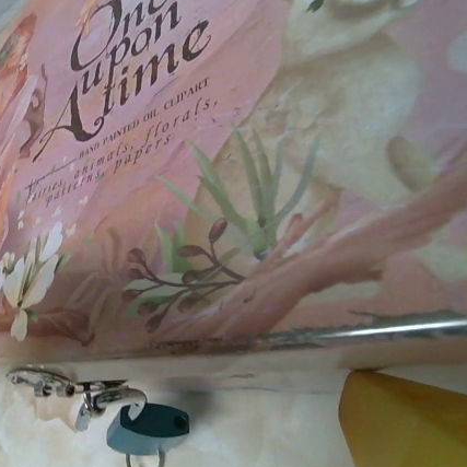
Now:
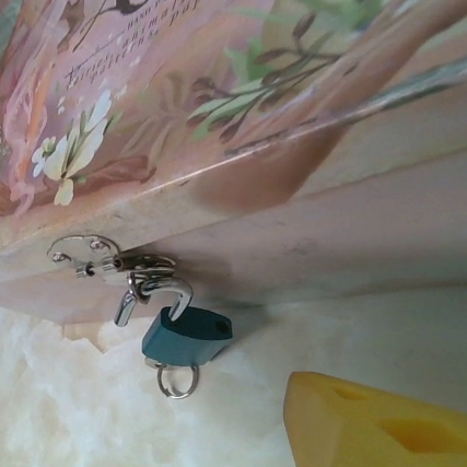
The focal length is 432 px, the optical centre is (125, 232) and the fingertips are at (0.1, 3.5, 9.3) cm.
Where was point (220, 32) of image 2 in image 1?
[153, 202]
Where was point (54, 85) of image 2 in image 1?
[15, 194]
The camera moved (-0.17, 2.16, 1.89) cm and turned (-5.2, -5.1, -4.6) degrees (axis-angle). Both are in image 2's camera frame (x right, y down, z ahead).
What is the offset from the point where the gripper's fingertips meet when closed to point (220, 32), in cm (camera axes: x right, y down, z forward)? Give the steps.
In image 1: (153, 202)
Lens distortion: small
Without the rotation = (153, 202) rotated by (5.2, 5.1, 4.6) degrees = (196, 166)
Shift in y = 166 - 32 = 134 px
Pixels from centre = 166 - 232 = -66 px
Depth = (focal length · move down - pixels from centre · move ahead) / shift = (432 · 2.16 - (-66) · 1.89) / 134 = (933.12 - (-124.74)) / 134 = 1057.86 / 134 = 7.9 cm
Right of the camera = (x - centre x) · depth / focal length = (220 - 125) · 7.9 / 432 = 1.7 cm
Down from the camera = (y - centre y) · depth / focal length = (32 - 232) · 7.9 / 432 = -3.7 cm
From the fingertips = (right, down, depth) - fingertips = (1.7, -3.7, 7.9) - (0.1, 3.5, 9.3) = (1.6, -7.2, -1.4) cm
Would the fingertips close on that exact spot? no
